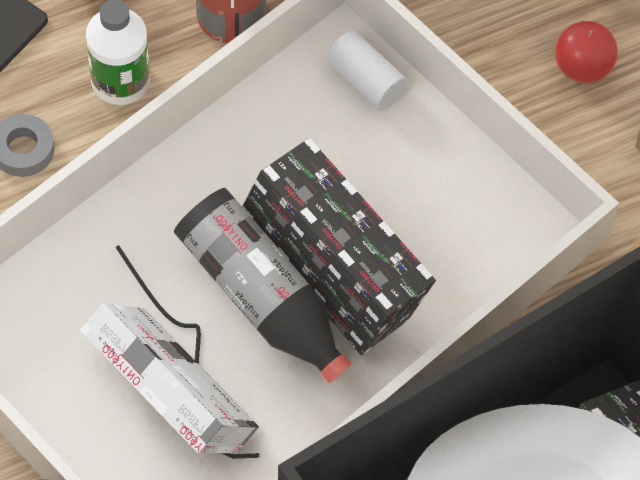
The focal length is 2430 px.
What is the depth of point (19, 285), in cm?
245.0
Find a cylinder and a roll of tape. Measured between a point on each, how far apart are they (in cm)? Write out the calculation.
Cylinder: pixel (367, 70), depth ≈ 253.0 cm
Roll of tape: pixel (29, 159), depth ≈ 249.9 cm
Gap in the image plane ≈ 36.0 cm
Depth gap = 253.0 - 249.9 = 3.1 cm
Distance = sqrt(gap in the image plane^2 + depth gap^2) = sqrt(36.0^2 + 3.1^2) = 36.1 cm
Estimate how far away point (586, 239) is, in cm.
243.7
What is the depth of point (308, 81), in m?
2.570
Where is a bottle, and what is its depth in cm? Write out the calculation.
Position in the image: (261, 281)
Opposite edges: (196, 206), (341, 374)
Apparent span = sqrt((341 - 196)^2 + (374 - 206)^2) = 222 px
True span ≈ 21.4 cm
Distance from the camera = focal length * true span / apparent span = 2430 * 21.4 / 222 = 234.2 cm
